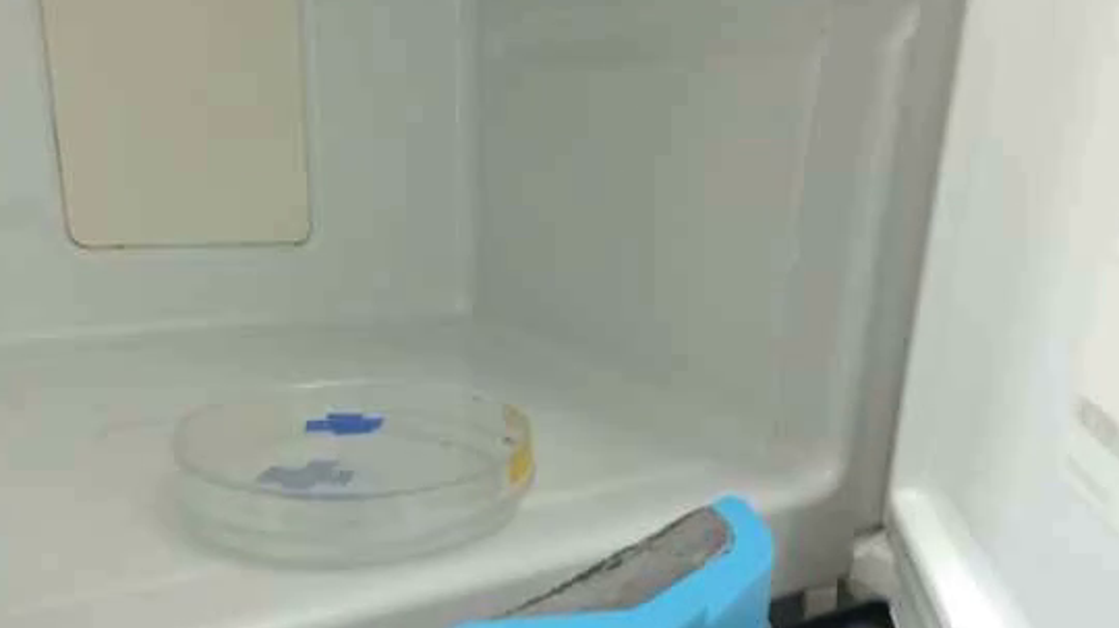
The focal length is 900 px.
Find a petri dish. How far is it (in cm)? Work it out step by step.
Location: (336, 475)
Endpoints: (181, 474), (533, 474)
Apparent span = 533 - 181 = 352 px
Actual span ~ 8.8 cm
Depth = focal length * actual span / apparent span = 900 * 8.8 / 352 = 22.5 cm
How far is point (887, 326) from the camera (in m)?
0.274
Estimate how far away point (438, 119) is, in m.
0.472
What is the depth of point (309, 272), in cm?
45.8
